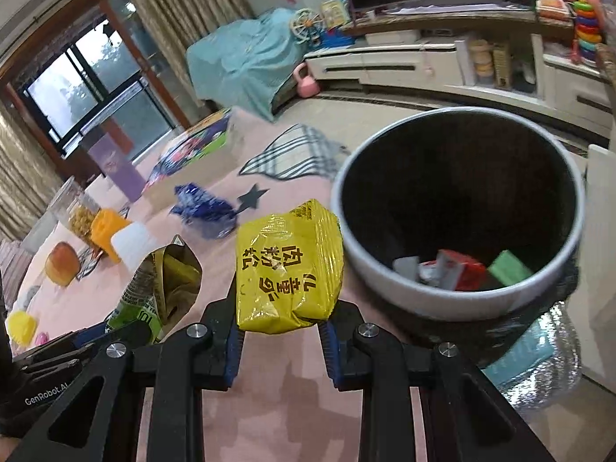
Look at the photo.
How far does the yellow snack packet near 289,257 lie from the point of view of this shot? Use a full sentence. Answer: The image puts the yellow snack packet near 289,257 at a depth of 3.3 in.
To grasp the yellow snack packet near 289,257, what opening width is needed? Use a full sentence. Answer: For the yellow snack packet near 289,257, the width is 1.4 in.
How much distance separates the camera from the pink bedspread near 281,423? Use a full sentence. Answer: As far as I can tell, the pink bedspread near 281,423 is 4.4 in from the camera.
